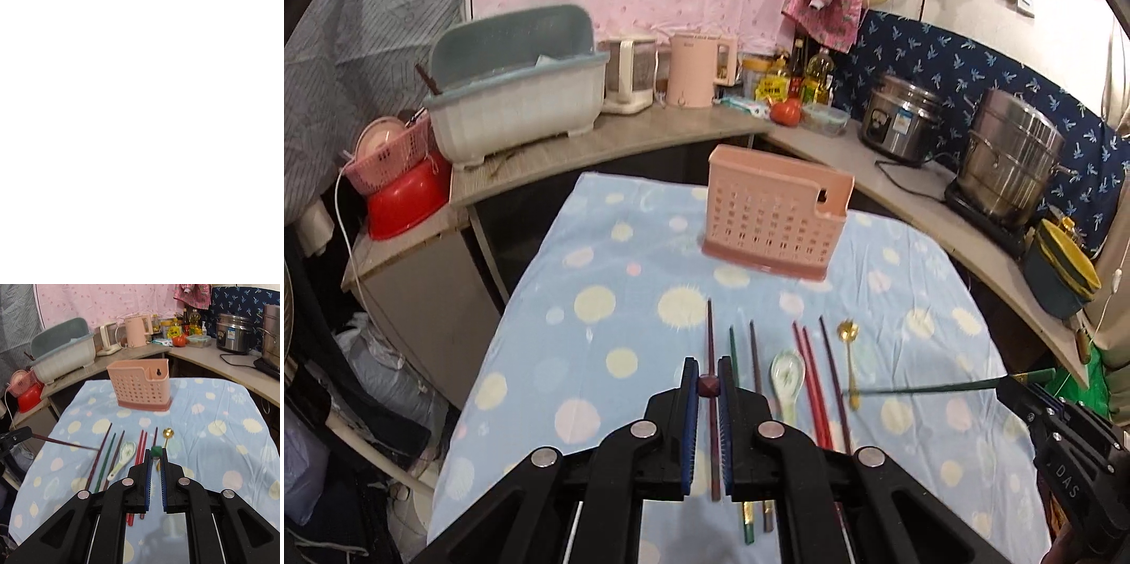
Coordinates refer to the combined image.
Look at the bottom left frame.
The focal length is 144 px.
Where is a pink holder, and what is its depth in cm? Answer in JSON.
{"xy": [140, 385], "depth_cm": 40.2}
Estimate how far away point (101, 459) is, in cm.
33.0
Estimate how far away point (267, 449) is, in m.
0.272
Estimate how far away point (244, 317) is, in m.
0.595
